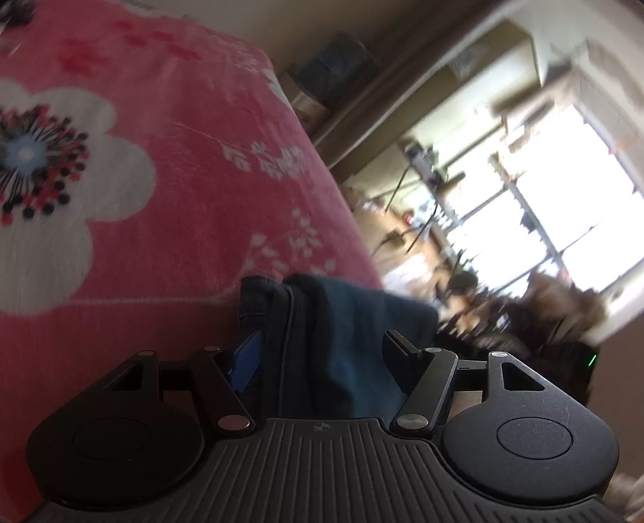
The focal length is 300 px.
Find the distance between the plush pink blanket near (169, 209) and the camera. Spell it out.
twenty centimetres
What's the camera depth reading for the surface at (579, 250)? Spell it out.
one hundred eighty-nine centimetres
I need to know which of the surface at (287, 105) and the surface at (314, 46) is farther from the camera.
the surface at (314, 46)
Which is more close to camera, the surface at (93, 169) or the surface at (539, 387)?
the surface at (539, 387)
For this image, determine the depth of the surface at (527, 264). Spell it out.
two hundred eighteen centimetres
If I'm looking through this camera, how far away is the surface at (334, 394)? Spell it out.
fourteen centimetres
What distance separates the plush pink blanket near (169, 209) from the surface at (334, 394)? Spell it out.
seventeen centimetres
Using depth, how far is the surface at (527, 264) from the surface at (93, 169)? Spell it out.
two hundred seventy-nine centimetres
